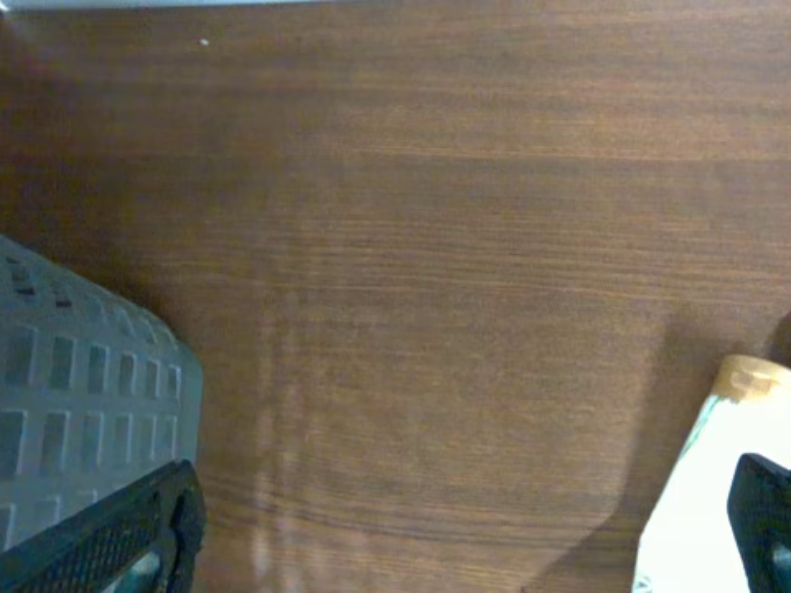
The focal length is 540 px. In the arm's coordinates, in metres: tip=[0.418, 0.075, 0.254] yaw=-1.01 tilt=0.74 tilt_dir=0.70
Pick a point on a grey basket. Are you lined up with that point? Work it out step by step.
Grey basket: at (70, 373)
Spot straight below the gripper: (518, 458)
Gap right in the picture: about -0.203 m
Gap up in the picture: about 0.038 m
Picture right, in the arm's axes = (cos(yaw), sin(yaw)) = (cos(-1.01), sin(-1.01)) = (0.532, -0.847)
Picture up, in the arm's axes = (-sin(yaw), cos(yaw)) = (0.847, 0.532)
Move = gap right * picture right + gap up * picture up = -0.203 * (0.532, -0.847) + 0.038 * (0.847, 0.532) = (-0.076, 0.192) m
Target = tip + move = (0.418, 0.075) + (-0.076, 0.192) = (0.342, 0.267) m
Length of the move = sqrt((-0.076)^2 + 0.192^2) = 0.206 m
Lined up (within 0.02 m)? 0.206 >= 0.02, so no
